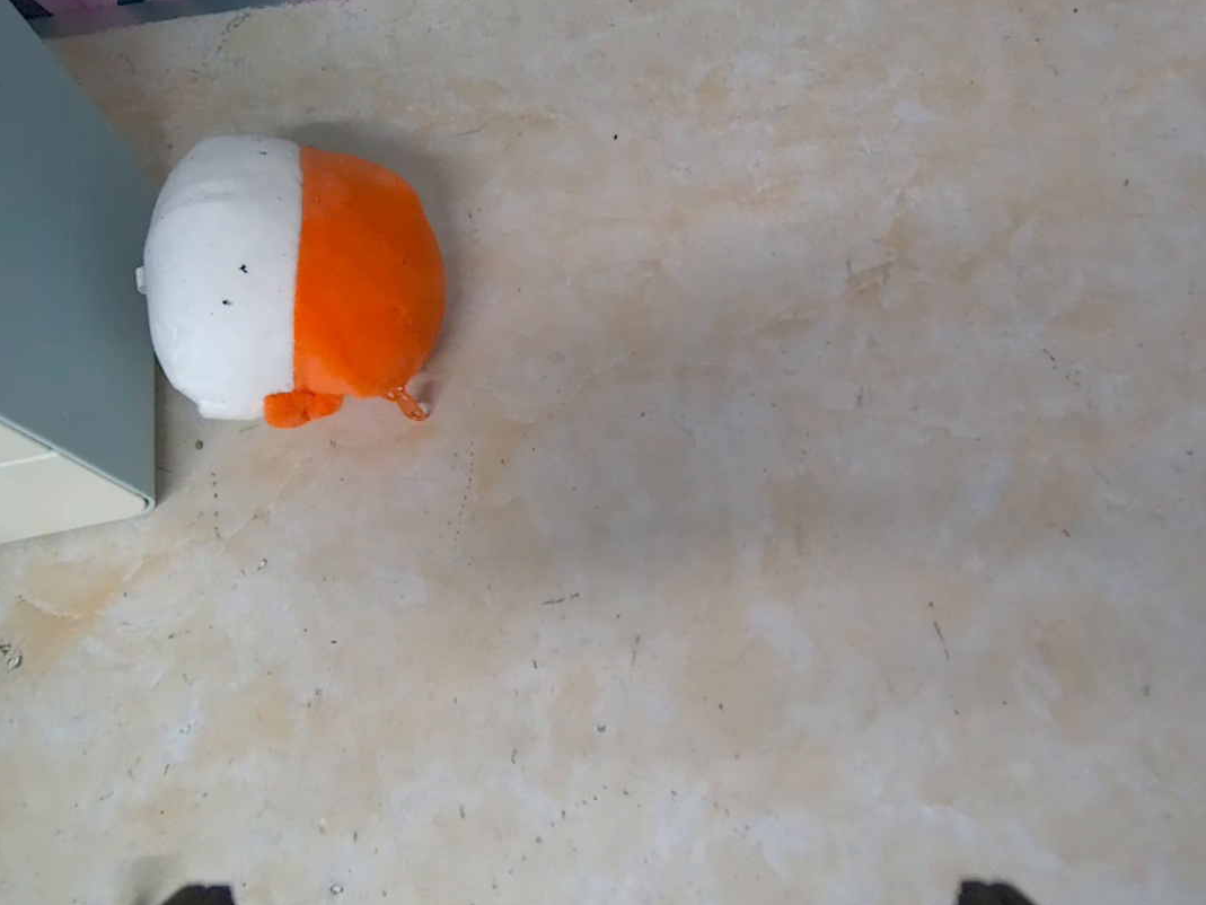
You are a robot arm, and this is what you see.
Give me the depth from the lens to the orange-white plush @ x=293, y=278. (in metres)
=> 0.231 m
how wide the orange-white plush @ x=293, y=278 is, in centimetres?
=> 9.3 cm
